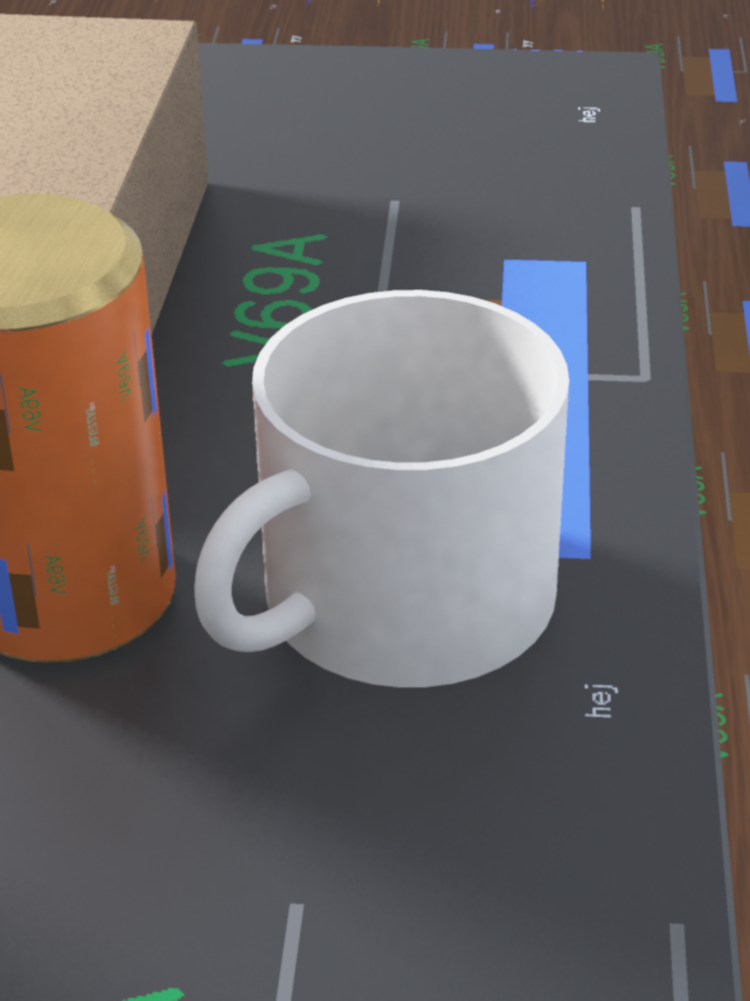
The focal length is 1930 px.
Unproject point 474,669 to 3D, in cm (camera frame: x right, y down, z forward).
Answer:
(2.8, 4.8, 55.2)

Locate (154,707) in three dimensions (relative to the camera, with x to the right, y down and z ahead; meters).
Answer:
(-0.062, 0.059, 0.547)

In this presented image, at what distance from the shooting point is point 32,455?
510 mm

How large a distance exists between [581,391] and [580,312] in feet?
0.166

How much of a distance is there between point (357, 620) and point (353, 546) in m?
0.026

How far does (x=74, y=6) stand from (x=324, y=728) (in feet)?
8.685

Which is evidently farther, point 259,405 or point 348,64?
point 348,64

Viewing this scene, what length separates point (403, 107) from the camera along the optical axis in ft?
2.744

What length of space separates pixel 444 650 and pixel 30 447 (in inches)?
5.08

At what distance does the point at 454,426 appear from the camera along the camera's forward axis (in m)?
0.596

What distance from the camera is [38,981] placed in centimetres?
47.2

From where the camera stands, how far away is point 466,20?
2.951 meters

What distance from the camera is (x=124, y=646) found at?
0.567 m

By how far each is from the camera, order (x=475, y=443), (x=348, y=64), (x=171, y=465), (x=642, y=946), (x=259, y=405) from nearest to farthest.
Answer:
(x=642, y=946), (x=259, y=405), (x=475, y=443), (x=171, y=465), (x=348, y=64)

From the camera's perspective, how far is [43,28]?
0.738m

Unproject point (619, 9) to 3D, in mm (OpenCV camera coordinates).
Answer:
(377, -756, 2975)

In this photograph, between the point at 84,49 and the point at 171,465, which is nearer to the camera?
the point at 171,465

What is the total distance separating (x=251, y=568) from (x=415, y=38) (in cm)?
241.8

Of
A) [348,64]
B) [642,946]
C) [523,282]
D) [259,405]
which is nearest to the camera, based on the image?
[642,946]

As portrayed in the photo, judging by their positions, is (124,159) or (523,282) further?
(523,282)

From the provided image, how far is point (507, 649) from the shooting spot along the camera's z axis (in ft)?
1.823

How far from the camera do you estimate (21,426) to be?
0.504 meters

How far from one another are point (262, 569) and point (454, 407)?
77 mm
